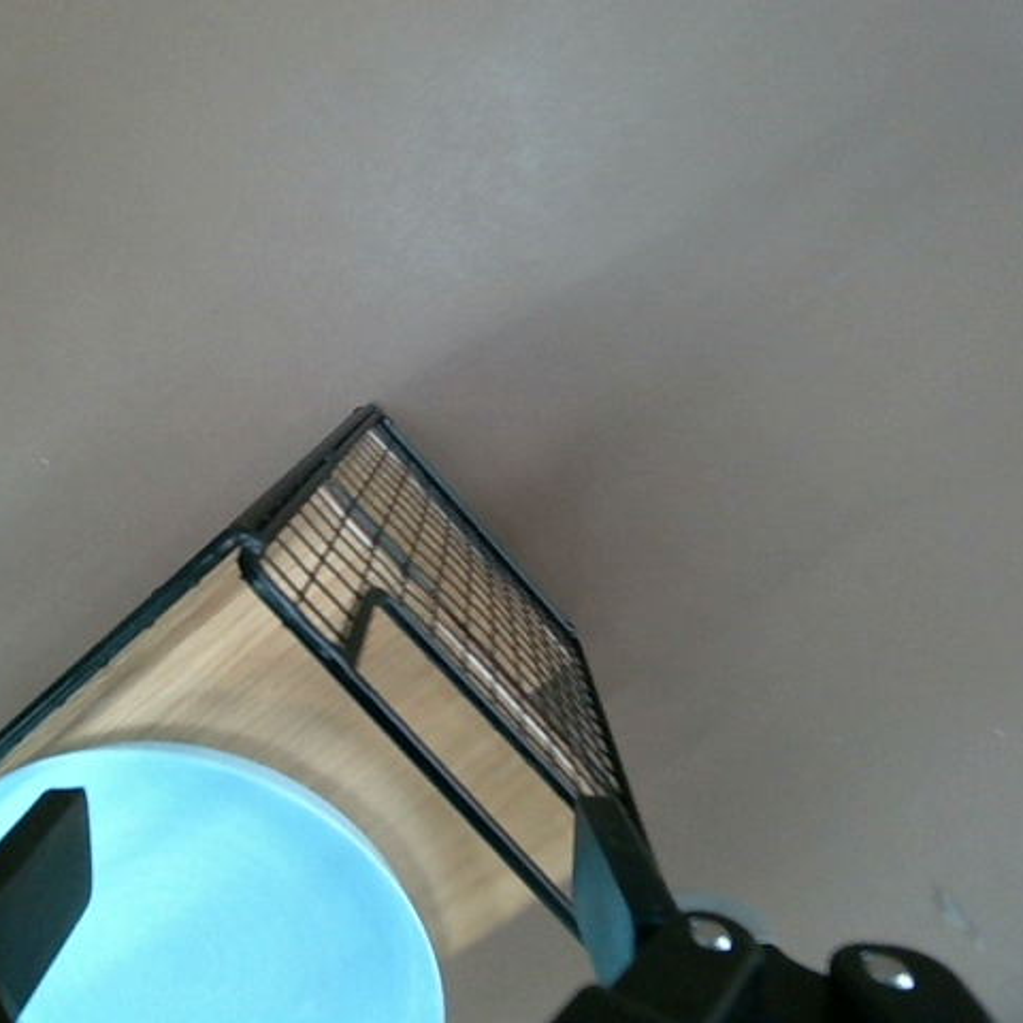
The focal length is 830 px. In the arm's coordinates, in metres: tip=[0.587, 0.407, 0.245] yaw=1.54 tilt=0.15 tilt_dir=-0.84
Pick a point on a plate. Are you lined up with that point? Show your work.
Plate: pixel (246, 904)
Spot straight below the gripper: (389, 644)
Gap right in the picture: about -0.048 m
Gap up in the picture: about -0.089 m
Picture right, in the arm's axes = (cos(yaw), sin(yaw)) = (cos(1.54), sin(1.54)) = (0.031, 1.000)
Picture up, in the arm's axes = (-sin(yaw), cos(yaw)) = (-1.000, 0.031)
Move = gap right * picture right + gap up * picture up = -0.048 * (0.031, 1.000) + (-0.089) * (-1.000, 0.031) = (0.088, -0.051) m
New position = tip + move = (0.587, 0.407) + (0.088, -0.051) = (0.675, 0.356) m
Length of the move = sqrt(0.088^2 + (-0.051)^2) = 0.102 m
Lined up (within 0.02 m)? 0.102 >= 0.02, so no
